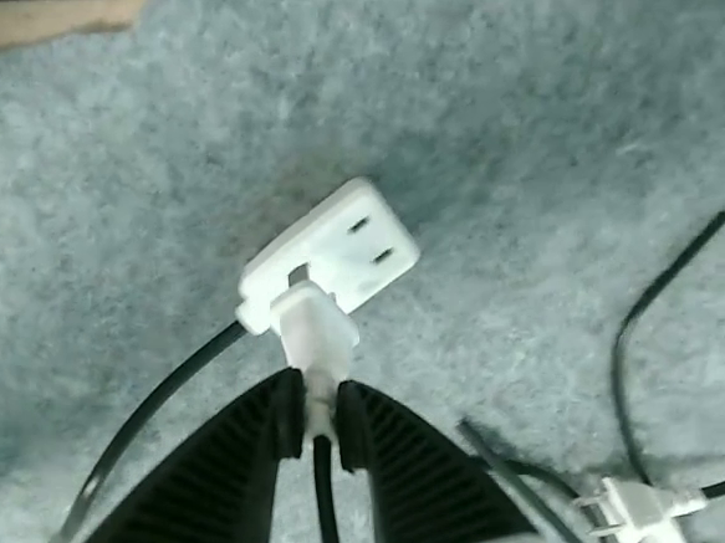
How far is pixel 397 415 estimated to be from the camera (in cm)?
10.9

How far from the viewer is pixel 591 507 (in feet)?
0.730

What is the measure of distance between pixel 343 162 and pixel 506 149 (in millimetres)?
52

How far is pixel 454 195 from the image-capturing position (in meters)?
0.181

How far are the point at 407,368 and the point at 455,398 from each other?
0.94 inches

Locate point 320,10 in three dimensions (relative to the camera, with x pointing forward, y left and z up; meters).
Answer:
(0.157, 0.012, 0.072)

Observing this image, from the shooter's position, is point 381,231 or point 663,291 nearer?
point 381,231

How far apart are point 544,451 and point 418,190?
0.398 ft

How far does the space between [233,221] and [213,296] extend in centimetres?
2.6

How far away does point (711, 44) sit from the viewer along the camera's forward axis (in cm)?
17.6

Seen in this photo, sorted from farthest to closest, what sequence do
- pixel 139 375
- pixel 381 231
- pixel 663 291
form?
pixel 663 291, pixel 139 375, pixel 381 231

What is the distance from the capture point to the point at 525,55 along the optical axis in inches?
6.65

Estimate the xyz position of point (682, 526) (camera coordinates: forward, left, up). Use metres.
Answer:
(0.254, -0.145, -0.116)

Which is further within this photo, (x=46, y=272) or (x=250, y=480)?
(x=46, y=272)

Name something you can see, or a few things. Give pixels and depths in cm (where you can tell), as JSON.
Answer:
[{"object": "black cord", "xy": [321, 476]}, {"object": "white plug", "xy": [314, 327]}, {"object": "white socket", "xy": [350, 244], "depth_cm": 16.2}]

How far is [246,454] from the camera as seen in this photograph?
0.322ft

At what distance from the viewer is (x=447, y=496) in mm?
89

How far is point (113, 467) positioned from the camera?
0.196 metres
